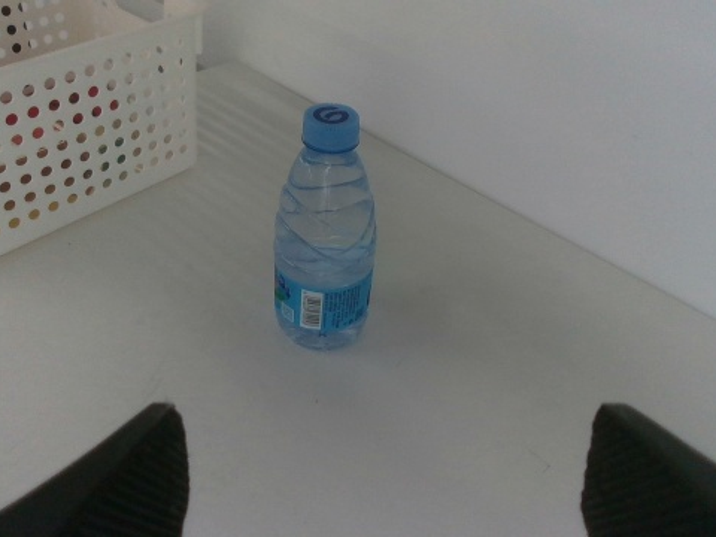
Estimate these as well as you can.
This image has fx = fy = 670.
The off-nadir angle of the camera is 49°.
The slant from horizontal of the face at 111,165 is 86°.
